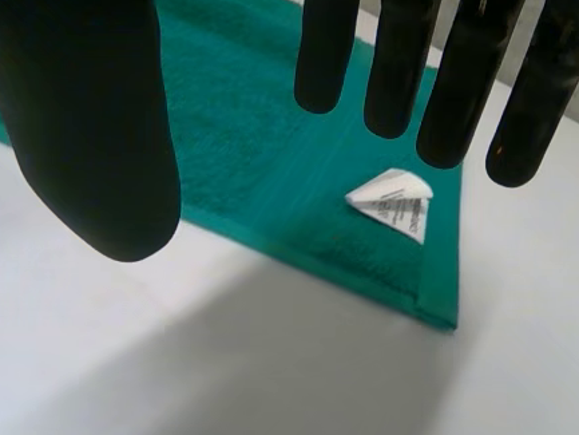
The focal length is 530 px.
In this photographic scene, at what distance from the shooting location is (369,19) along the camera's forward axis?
64.1 cm

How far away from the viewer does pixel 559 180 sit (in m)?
0.42

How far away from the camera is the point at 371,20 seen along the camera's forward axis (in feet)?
2.11

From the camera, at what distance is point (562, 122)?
54.7 cm
